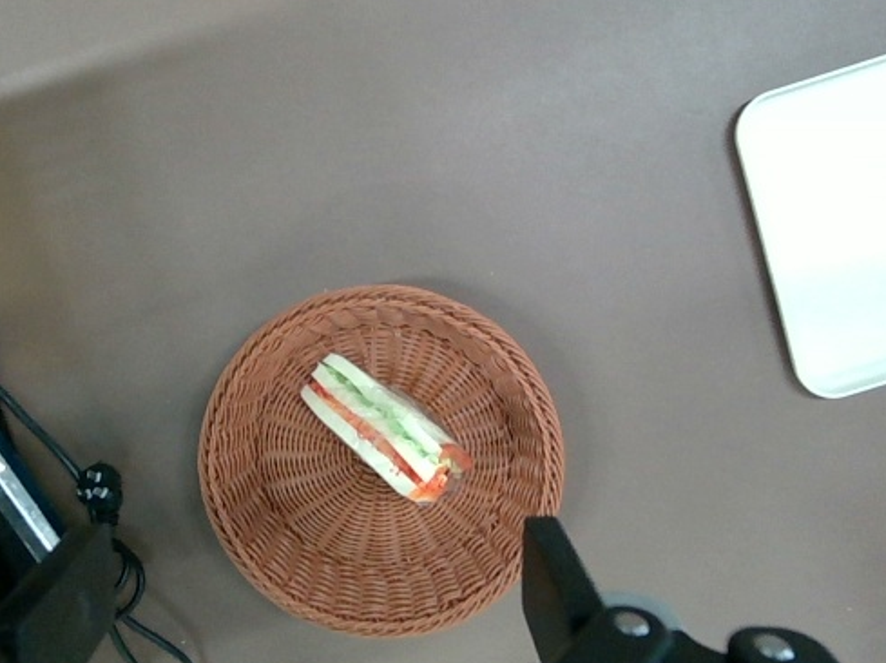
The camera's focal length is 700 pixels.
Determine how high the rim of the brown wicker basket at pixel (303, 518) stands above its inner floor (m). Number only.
0.048
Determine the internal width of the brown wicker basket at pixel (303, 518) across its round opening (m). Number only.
0.270
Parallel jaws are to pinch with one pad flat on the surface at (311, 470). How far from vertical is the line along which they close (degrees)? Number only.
4
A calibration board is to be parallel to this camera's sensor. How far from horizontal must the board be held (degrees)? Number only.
9
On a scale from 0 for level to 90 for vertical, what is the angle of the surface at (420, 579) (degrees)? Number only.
47
